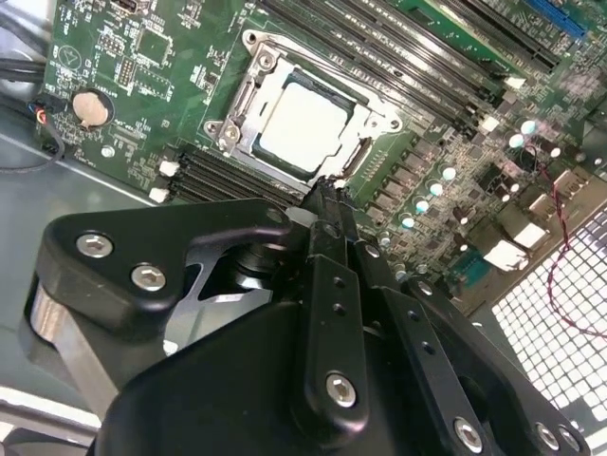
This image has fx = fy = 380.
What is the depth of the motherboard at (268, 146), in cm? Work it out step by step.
True size ≈ 31.5 cm
Endpoints: (71, 146), (583, 146)
Apparent size = 583 − 71 = 512 px
Depth = focal length × true size ÷ apparent size = 380 × 31.5 ÷ 512 = 23.4 cm
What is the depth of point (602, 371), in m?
0.173
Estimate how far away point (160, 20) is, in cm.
19.7
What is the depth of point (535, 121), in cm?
21.9
